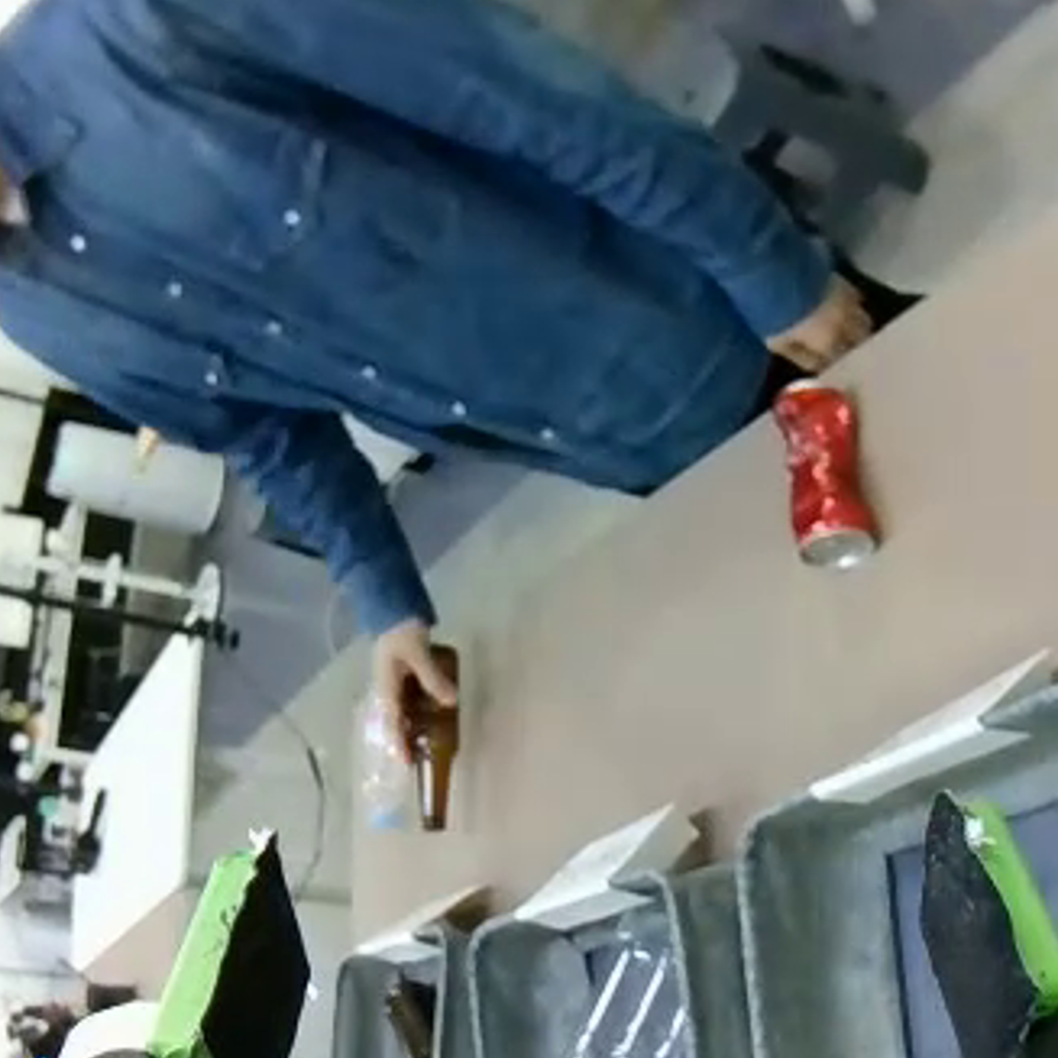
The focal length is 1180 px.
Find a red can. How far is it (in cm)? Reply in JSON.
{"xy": [813, 412], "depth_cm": 80.9}
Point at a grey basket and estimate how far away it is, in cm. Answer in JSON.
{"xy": [813, 862], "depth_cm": 71.2}
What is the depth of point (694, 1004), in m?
0.711
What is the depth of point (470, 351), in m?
0.932
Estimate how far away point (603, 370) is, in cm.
98.1
